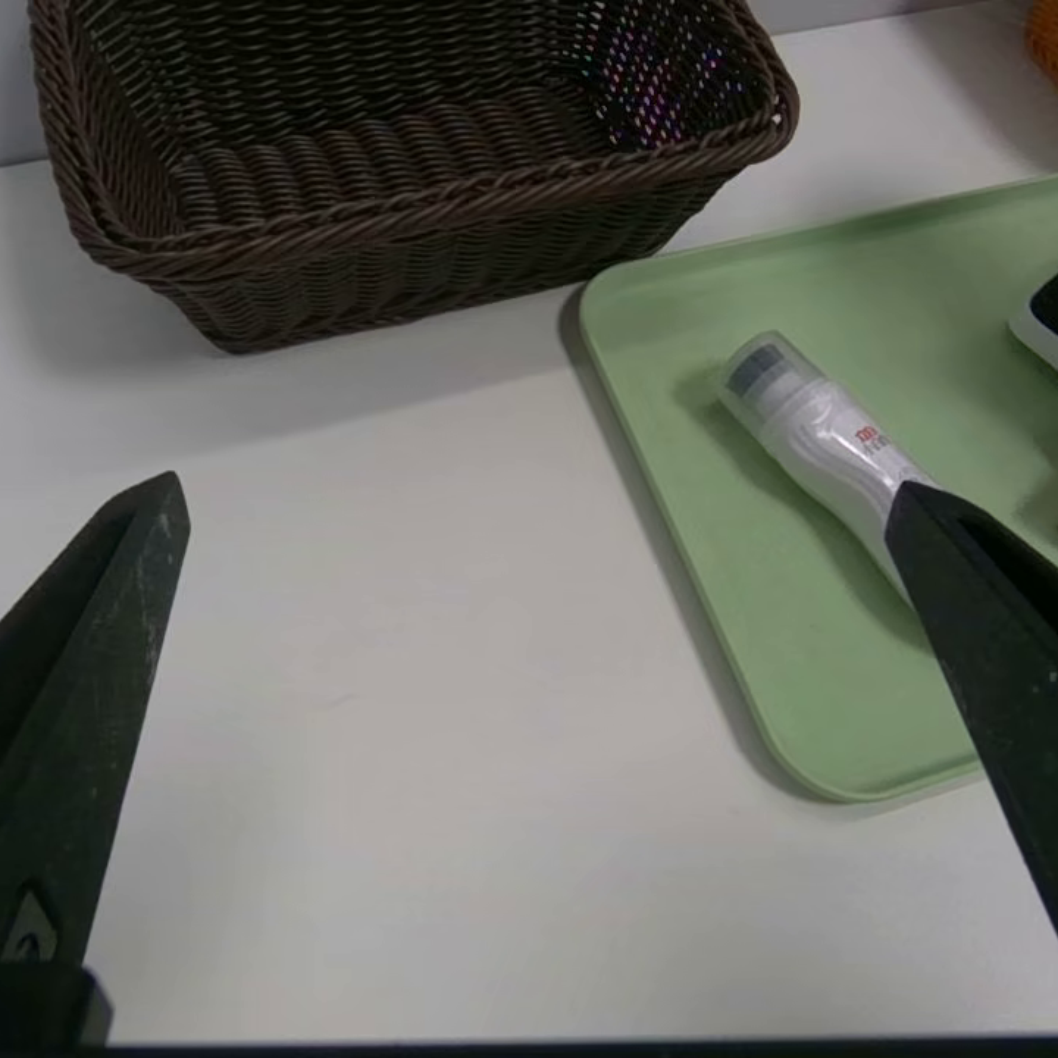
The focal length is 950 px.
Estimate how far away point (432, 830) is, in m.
0.340
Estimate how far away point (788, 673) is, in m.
0.370
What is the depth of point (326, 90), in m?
0.495
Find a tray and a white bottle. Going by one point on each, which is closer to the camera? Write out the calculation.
Tray: pixel (889, 288), depth: about 46.9 cm
White bottle: pixel (792, 406), depth: about 39.0 cm
Comparison: 39.0 < 46.9
Closer to the camera: white bottle
